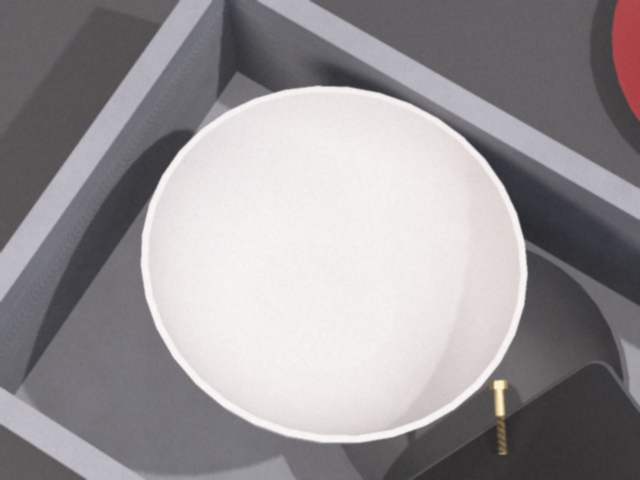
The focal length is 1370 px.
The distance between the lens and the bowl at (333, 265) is 28.6 in.
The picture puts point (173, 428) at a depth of 29.7 in.
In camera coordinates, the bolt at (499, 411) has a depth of 26.7 in.
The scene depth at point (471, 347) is 26.8 in.
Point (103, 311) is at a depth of 30.4 in.
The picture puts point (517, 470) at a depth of 26.6 in.
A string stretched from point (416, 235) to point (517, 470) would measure 5.3 in.
